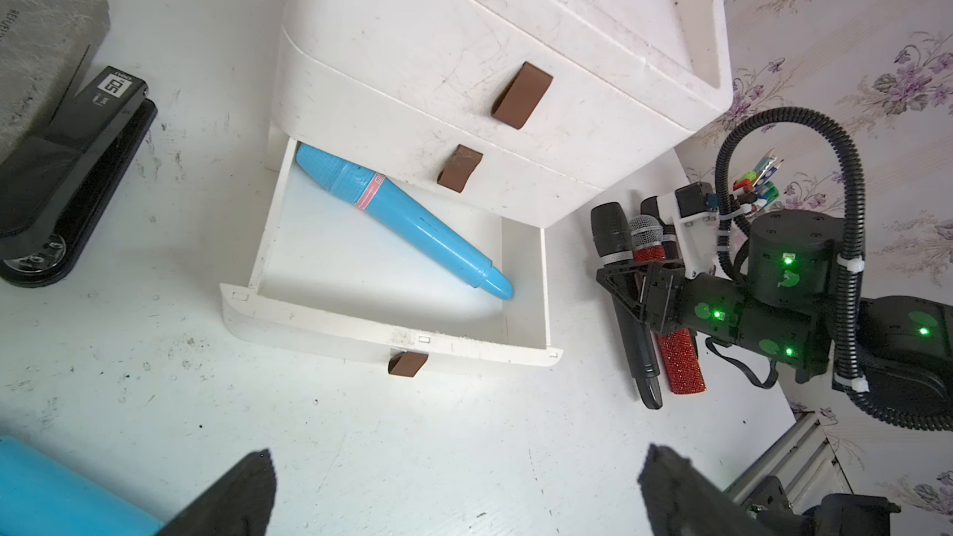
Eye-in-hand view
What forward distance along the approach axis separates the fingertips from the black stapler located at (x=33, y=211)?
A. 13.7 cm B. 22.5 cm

A

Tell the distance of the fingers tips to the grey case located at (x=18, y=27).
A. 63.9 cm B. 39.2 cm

B

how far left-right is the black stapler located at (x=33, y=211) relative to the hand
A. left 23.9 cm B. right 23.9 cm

A

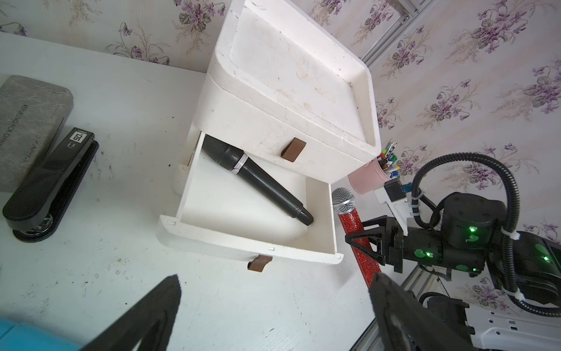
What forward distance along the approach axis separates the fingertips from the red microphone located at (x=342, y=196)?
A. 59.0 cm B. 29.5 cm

B

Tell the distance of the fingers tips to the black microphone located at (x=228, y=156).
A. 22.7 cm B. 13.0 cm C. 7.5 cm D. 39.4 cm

A

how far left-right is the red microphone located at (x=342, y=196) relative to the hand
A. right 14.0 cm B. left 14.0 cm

A

